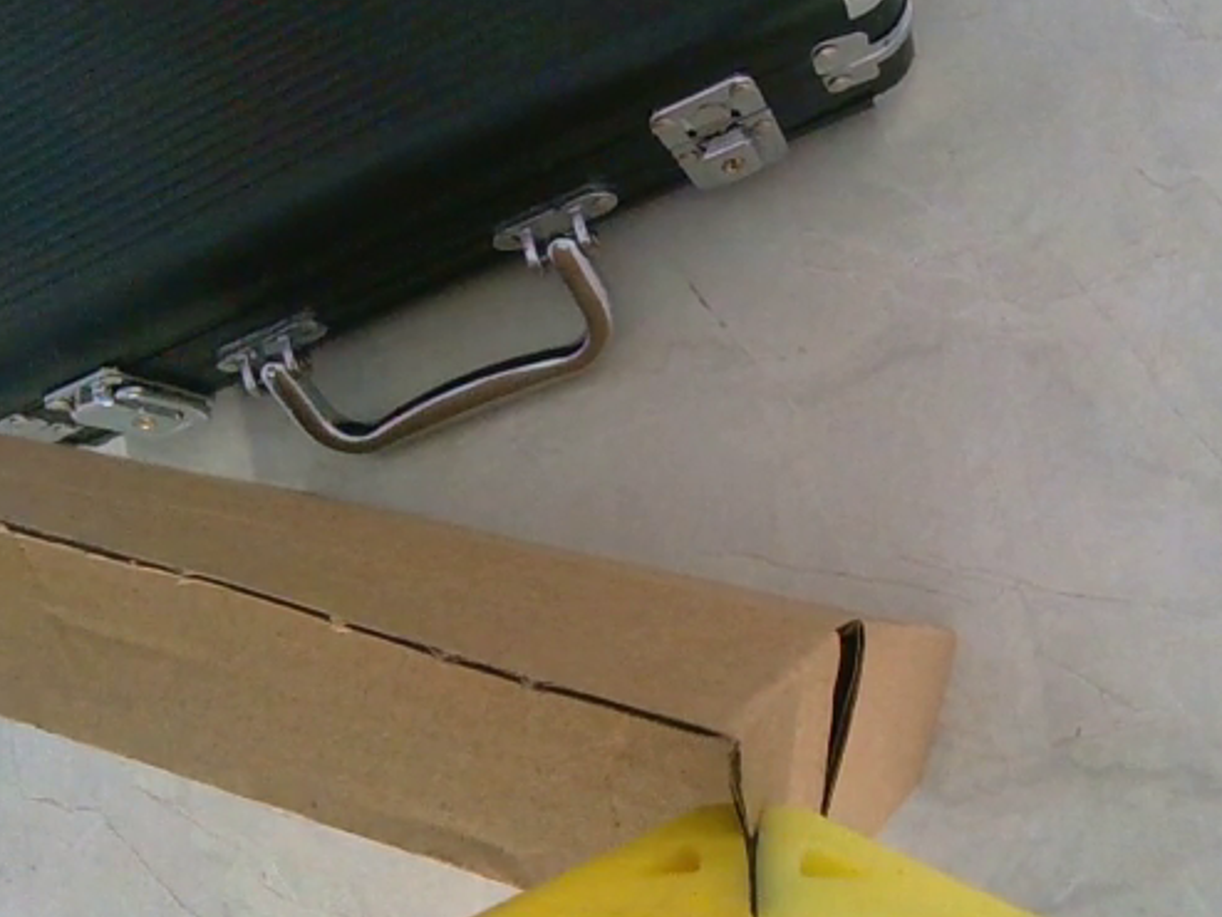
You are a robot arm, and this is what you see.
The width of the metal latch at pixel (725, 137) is 27 mm.
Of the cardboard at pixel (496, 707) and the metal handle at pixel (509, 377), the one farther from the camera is the metal handle.
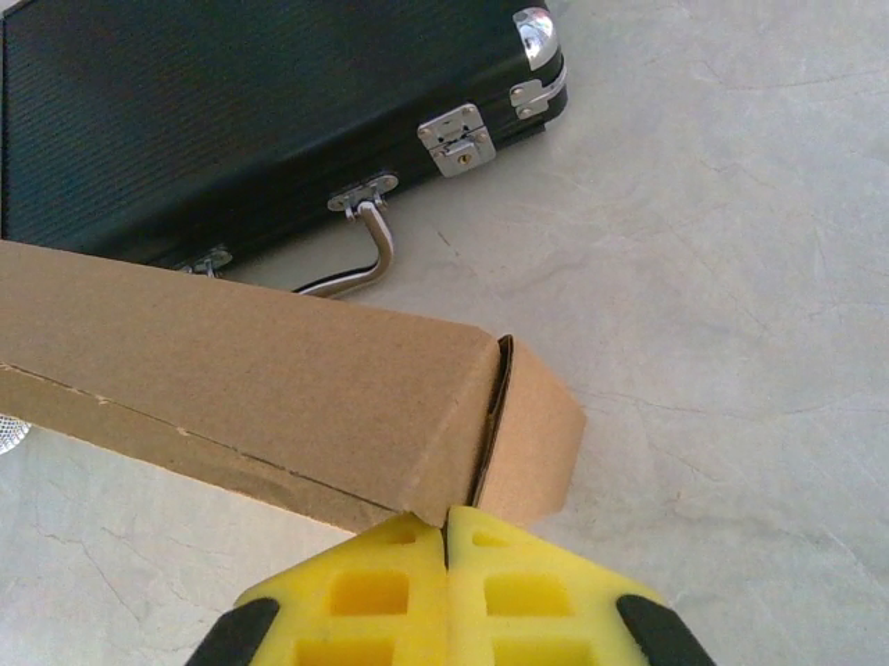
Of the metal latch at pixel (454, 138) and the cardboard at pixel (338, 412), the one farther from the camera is the metal latch.
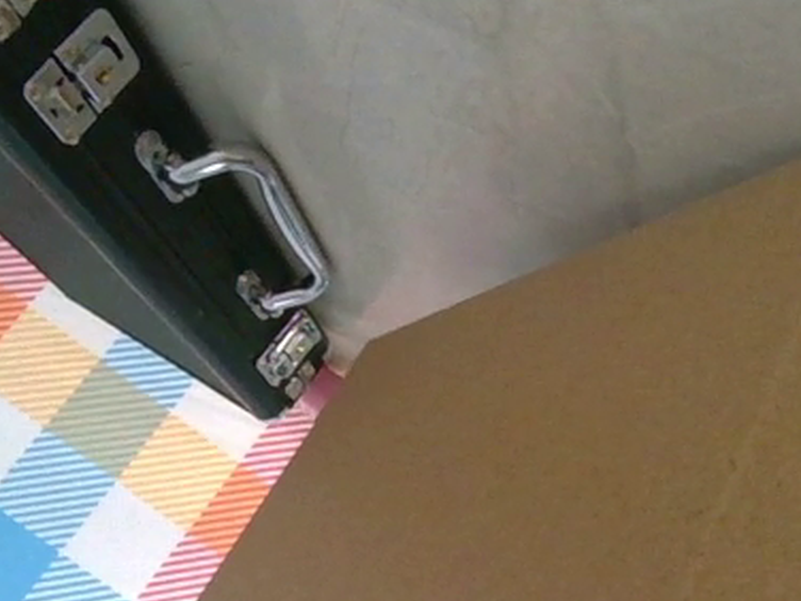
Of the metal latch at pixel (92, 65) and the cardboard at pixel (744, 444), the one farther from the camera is the metal latch.
